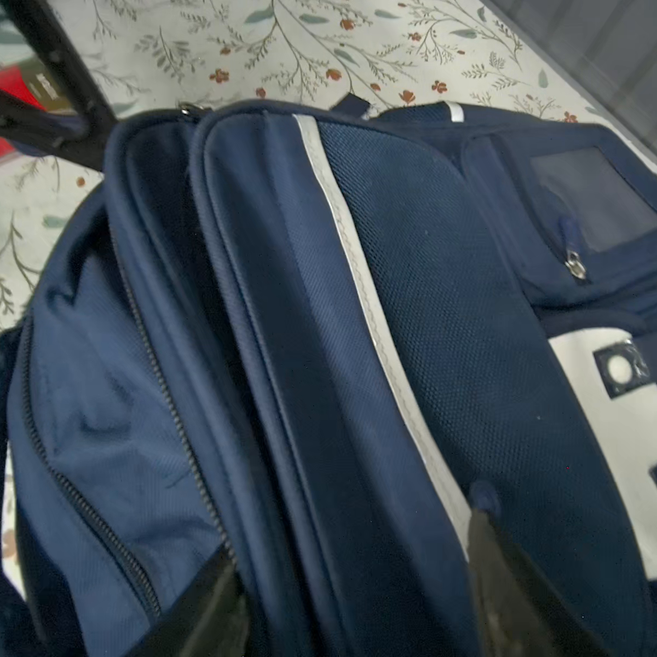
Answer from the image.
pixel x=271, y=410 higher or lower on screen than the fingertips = higher
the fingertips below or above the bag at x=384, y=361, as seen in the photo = below
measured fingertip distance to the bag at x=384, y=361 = 46 mm
